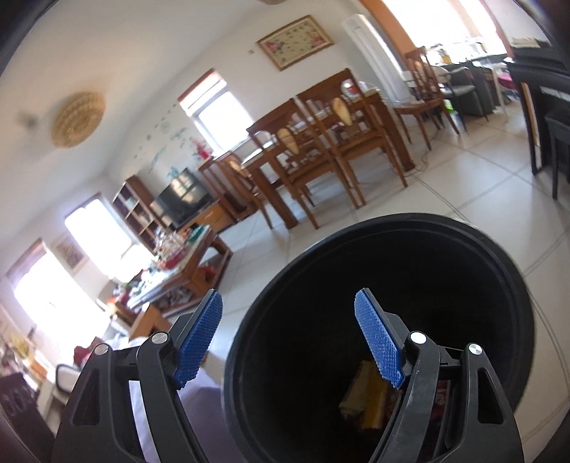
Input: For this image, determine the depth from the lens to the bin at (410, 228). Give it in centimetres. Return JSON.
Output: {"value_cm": 19.5}
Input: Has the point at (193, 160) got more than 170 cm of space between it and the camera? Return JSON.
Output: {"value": true}
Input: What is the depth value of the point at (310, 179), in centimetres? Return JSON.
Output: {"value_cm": 169.4}
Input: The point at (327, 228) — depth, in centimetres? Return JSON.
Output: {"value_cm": 171.0}
